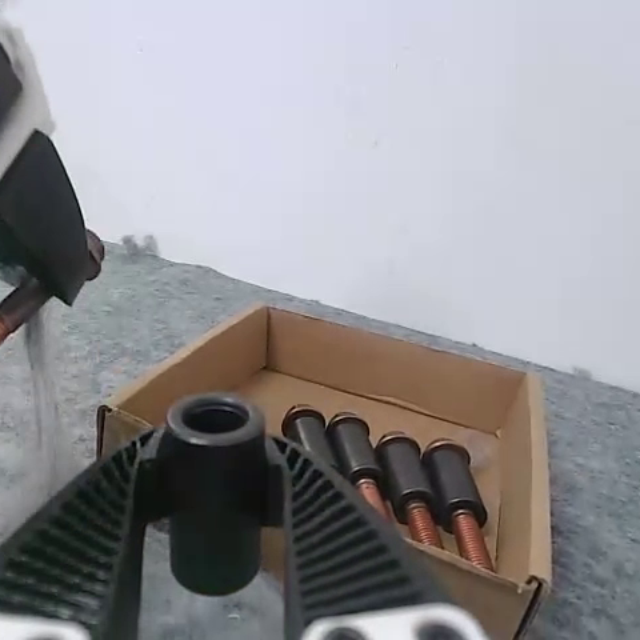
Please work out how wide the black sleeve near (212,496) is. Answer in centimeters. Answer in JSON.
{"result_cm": 2.0}
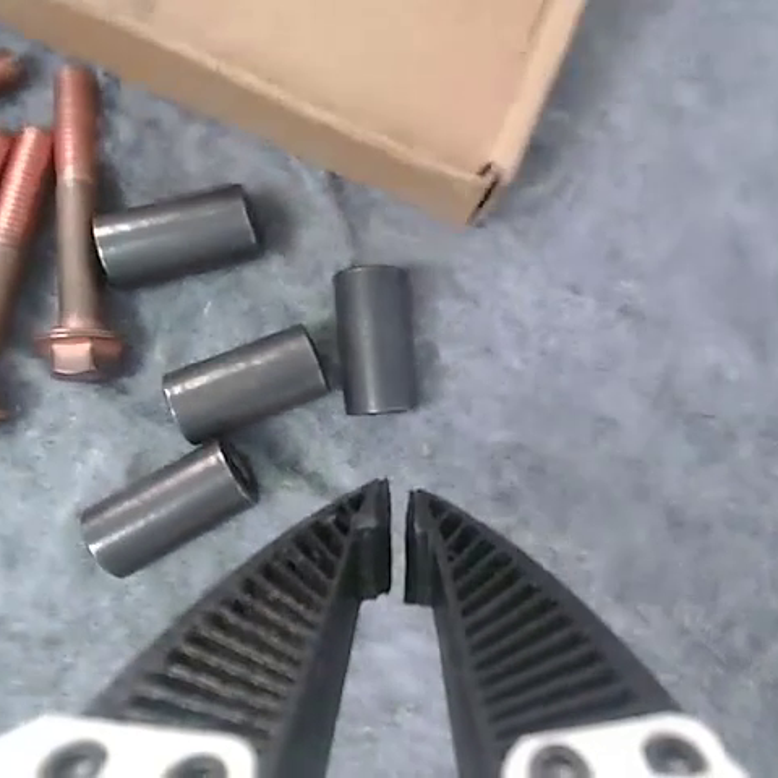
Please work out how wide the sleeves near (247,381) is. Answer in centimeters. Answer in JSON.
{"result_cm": 1.7}
